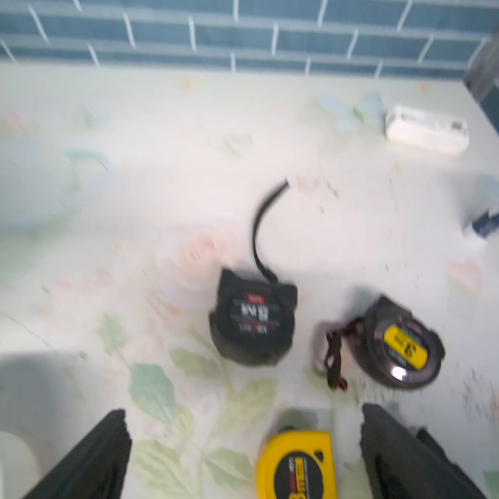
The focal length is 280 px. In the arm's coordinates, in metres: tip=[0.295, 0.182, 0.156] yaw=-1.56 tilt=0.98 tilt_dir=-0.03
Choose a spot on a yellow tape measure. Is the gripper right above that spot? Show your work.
Yellow tape measure: pixel (297, 469)
Going straight down, the gripper lands at: (228, 425)
Gap right in the image ≈ 0.046 m
Gap up in the image ≈ -0.024 m
Image right, in the arm's axes = (cos(yaw), sin(yaw)) = (cos(-1.56), sin(-1.56)) = (0.011, -1.000)
Image up, in the arm's axes = (-sin(yaw), cos(yaw)) = (1.000, 0.011)
Move = gap right · image right + gap up · image up = 0.046 · (0.011, -1.000) + (-0.024) · (1.000, 0.011) = (-0.023, -0.046) m
Target = tip + move = (0.295, 0.182) + (-0.023, -0.046) = (0.272, 0.136) m
Length of the move = √((-0.023)² + (-0.046)²) = 0.051 m
Lined up (within 0.02 m)? 0.051 ≥ 0.02, so no
